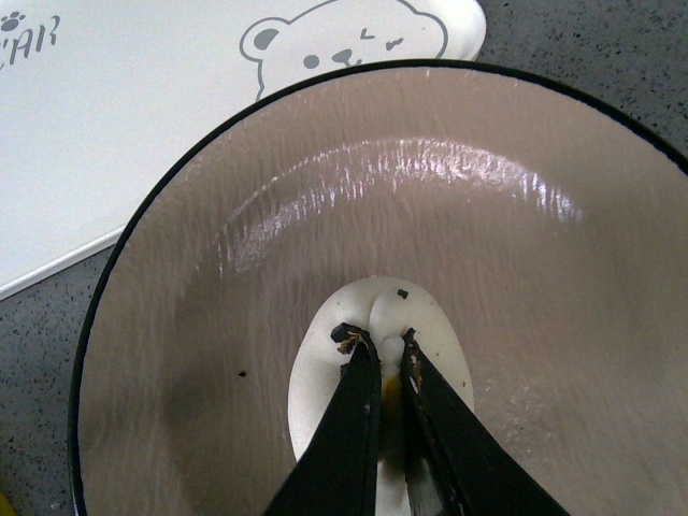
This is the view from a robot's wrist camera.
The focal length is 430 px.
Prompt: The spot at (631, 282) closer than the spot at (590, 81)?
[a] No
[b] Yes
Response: b

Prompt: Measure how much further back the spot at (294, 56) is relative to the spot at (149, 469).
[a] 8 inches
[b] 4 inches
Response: b

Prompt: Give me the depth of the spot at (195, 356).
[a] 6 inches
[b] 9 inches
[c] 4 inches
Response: a

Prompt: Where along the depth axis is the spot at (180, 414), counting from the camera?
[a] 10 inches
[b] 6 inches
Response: b

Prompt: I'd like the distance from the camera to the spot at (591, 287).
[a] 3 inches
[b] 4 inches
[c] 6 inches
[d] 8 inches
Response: c

